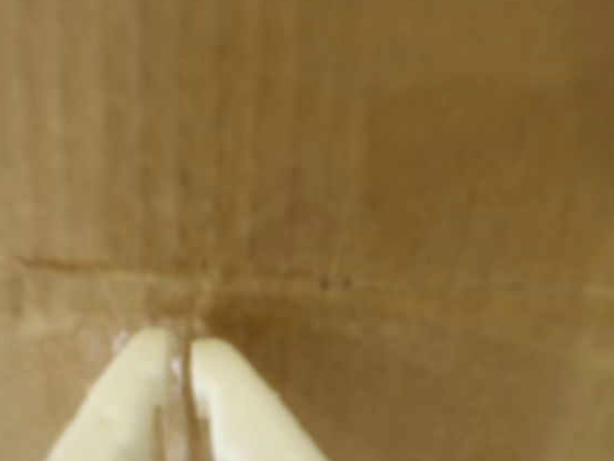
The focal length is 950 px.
Prompt: What's the as-the-crow-flies distance from the shiny silver pan at pixel <301, 275> to the spot at <467, 67>? Answer in inches.
Response: not in this picture

Prompt: Give a pixel on a pink mug, and its distance along the optical axis in inches.
Response: no pink mug visible

Prompt: How far from the spot at <35, 80> is the spot at <599, 86>? Answer in inches.
Response: 2.0

Prompt: At what distance from the camera does the brown cardboard at pixel <389, 194> appear? Answer in inches.
Response: 3.5

